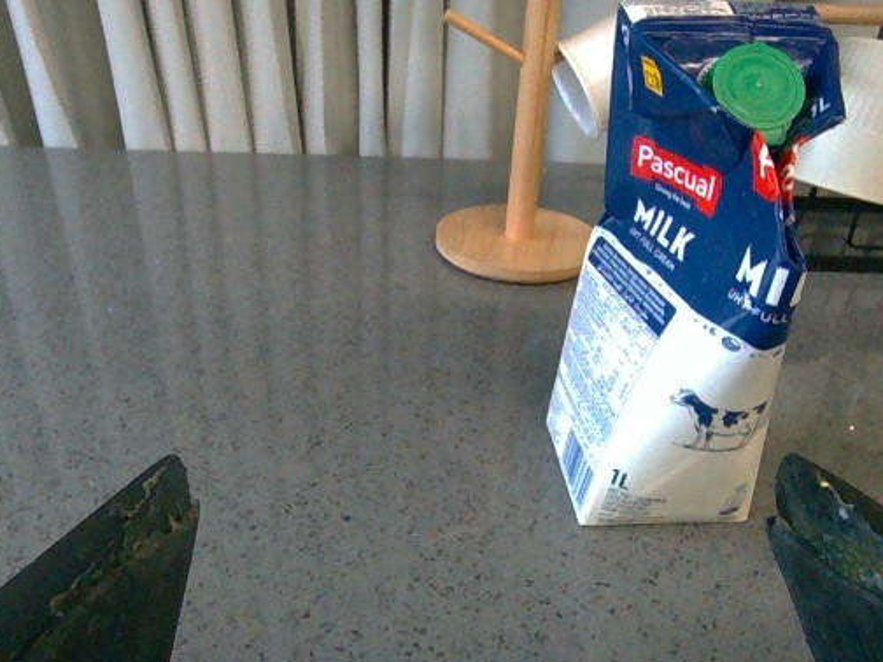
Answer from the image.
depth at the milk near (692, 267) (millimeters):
241
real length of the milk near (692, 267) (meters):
0.20
